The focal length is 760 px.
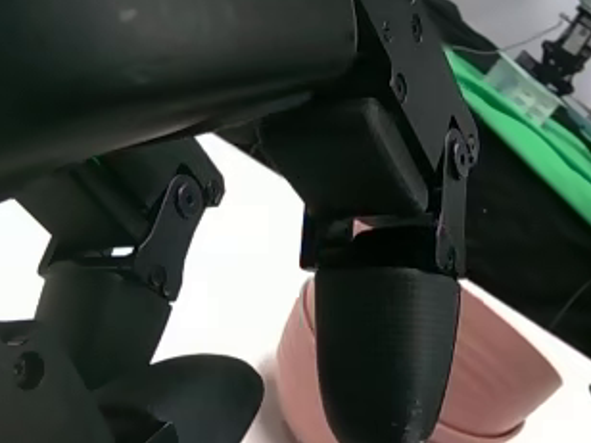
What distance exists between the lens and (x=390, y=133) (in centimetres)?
12.8

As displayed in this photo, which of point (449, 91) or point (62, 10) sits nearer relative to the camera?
point (62, 10)

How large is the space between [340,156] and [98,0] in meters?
0.07

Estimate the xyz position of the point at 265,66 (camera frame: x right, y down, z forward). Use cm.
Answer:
(-0.3, -1.6, 8.1)

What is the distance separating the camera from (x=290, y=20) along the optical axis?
84mm

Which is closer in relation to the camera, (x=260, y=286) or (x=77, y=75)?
(x=77, y=75)

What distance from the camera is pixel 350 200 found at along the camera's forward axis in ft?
0.46

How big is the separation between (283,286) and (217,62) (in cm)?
39.0

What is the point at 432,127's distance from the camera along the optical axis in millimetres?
135

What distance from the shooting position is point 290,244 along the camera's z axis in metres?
0.52

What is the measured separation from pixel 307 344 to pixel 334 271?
0.16m

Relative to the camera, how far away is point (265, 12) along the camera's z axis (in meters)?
0.08

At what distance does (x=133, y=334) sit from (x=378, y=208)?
0.05 m

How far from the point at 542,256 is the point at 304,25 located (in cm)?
100.6

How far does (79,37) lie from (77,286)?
8.6 cm

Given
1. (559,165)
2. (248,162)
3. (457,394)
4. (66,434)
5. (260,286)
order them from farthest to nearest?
(559,165), (248,162), (260,286), (457,394), (66,434)

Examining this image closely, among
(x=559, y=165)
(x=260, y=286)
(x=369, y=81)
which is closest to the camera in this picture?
(x=369, y=81)

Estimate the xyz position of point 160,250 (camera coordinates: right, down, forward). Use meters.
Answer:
(-0.026, 0.006, 0.153)

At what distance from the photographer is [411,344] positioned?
0.14 metres

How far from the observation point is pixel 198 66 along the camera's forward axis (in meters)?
0.07

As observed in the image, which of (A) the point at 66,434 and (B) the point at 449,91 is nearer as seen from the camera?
(A) the point at 66,434

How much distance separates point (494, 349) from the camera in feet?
0.96

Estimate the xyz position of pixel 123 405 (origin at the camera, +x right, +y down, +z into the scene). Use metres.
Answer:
(-0.025, 0.028, 0.115)
